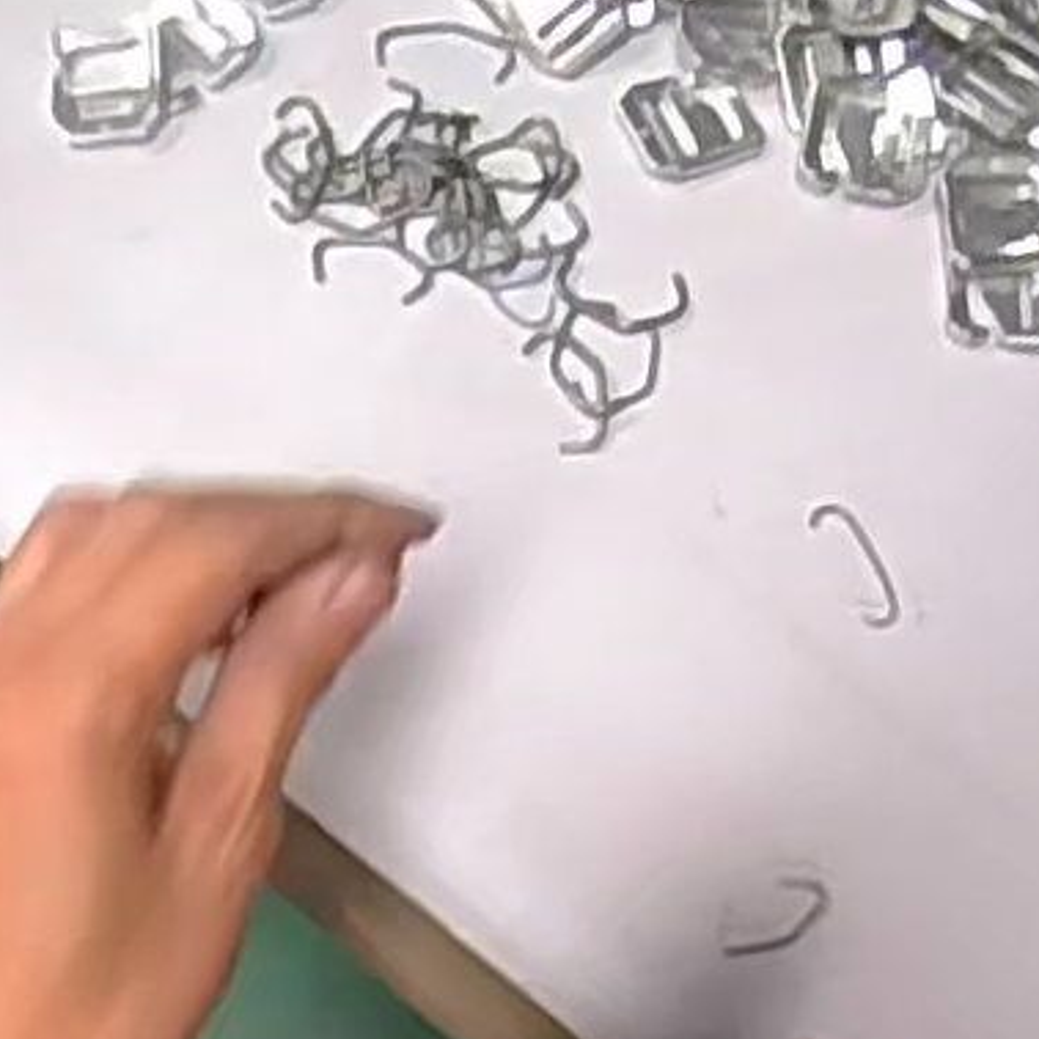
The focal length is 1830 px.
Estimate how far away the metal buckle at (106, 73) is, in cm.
49.0
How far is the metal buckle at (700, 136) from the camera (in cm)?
49.7
